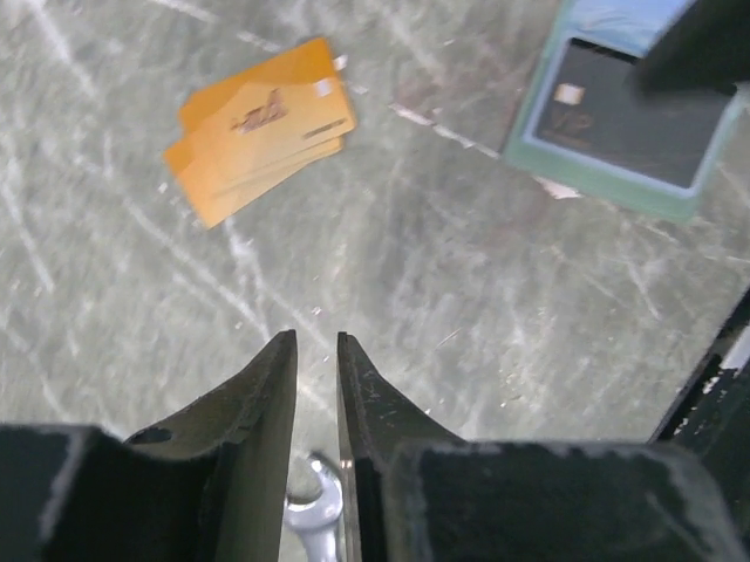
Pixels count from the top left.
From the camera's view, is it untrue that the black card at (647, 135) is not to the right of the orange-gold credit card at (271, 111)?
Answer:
yes
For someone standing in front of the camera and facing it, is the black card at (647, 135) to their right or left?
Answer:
left
